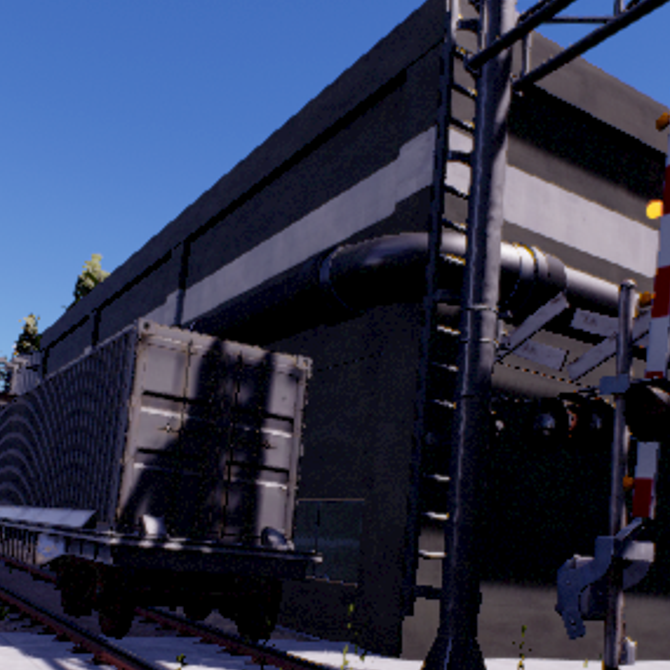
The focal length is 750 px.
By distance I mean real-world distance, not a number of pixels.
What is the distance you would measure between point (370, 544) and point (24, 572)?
12.8 m

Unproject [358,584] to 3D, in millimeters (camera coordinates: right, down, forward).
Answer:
(381, 4204, 12204)

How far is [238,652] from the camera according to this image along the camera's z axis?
31.3 feet

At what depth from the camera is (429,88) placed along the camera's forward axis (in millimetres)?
13493

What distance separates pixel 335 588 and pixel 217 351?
5.34 metres

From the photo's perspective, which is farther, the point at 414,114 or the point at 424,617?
the point at 414,114

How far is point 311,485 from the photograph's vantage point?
46.2ft

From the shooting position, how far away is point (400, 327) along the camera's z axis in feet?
41.2

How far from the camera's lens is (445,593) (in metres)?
8.64

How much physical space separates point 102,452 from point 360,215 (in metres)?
7.20

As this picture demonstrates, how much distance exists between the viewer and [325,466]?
45.4ft

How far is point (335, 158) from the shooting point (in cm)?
1615

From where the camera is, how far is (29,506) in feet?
42.7

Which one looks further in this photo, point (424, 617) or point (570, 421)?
point (424, 617)

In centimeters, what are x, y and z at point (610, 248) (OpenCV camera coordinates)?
(520, -153, 1544)

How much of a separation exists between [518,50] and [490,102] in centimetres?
473

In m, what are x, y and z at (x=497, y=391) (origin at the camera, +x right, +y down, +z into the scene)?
(2.71, 1.04, 13.10)

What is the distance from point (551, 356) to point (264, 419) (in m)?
3.71

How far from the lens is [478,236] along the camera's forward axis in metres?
9.78

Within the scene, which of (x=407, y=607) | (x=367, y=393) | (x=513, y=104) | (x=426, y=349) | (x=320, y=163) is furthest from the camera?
(x=320, y=163)

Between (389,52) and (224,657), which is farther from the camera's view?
(389,52)

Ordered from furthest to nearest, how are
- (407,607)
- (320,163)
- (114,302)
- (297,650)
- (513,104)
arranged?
(114,302) > (320,163) > (513,104) > (297,650) > (407,607)

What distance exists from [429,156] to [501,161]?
309 centimetres
